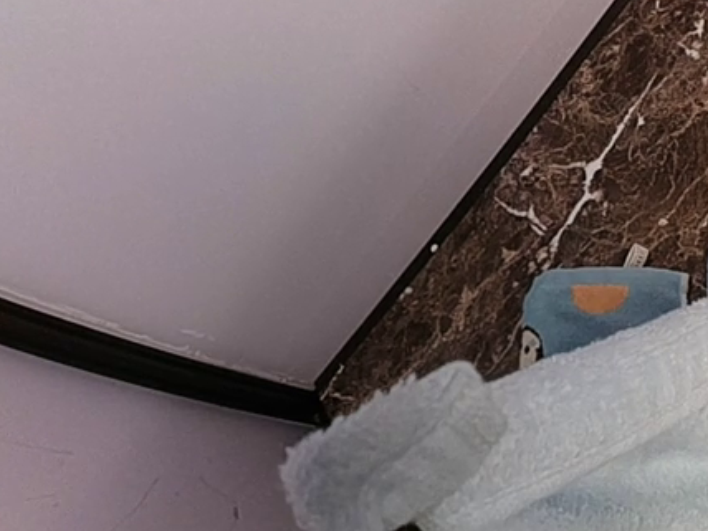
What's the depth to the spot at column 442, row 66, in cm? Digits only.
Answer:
47.0
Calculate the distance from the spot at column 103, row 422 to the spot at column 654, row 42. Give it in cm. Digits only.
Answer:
58.7
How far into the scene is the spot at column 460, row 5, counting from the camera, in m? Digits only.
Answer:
0.441
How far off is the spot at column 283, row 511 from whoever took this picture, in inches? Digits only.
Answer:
19.6
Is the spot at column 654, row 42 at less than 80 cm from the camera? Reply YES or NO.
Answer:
YES
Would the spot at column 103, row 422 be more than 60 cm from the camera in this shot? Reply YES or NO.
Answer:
NO
